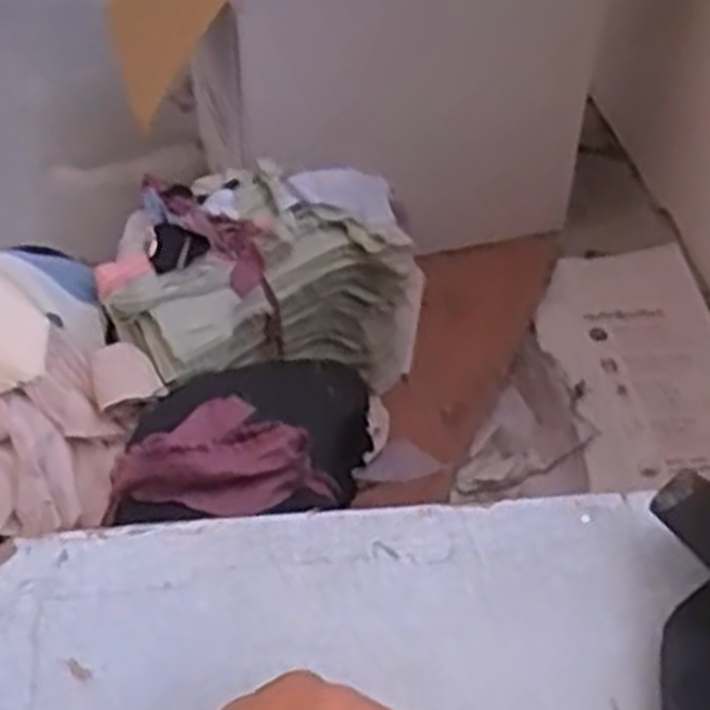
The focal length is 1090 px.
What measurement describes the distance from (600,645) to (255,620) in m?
0.134

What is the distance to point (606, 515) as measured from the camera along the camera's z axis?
0.475 m

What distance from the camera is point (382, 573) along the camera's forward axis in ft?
1.496

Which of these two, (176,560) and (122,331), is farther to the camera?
(122,331)

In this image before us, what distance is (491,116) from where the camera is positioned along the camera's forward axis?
128.4cm

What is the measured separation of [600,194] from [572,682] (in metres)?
1.088

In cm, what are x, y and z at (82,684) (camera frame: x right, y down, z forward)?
(-10.4, 12.6, 41.4)

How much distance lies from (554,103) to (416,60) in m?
0.179

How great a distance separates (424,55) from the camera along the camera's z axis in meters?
1.220

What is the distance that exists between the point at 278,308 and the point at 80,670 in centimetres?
60.9

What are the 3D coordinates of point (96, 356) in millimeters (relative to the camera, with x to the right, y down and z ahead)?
(-228, 1, 954)

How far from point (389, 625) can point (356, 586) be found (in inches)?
0.90

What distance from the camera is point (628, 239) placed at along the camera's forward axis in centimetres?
140.0

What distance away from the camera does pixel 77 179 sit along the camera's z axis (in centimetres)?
143.7

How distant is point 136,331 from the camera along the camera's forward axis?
97.4cm

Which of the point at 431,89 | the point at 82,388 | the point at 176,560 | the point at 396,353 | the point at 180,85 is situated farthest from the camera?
the point at 180,85

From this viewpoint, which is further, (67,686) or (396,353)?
(396,353)

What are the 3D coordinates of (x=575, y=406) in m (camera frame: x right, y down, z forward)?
(0.224, 0.052, 1.125)

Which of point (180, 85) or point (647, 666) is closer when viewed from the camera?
point (647, 666)

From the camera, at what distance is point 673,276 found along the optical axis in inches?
49.35

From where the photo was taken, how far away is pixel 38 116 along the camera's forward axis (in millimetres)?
1497

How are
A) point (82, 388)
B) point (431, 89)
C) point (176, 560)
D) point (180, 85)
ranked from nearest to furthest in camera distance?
1. point (176, 560)
2. point (82, 388)
3. point (431, 89)
4. point (180, 85)

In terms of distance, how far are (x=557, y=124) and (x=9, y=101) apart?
2.811 ft
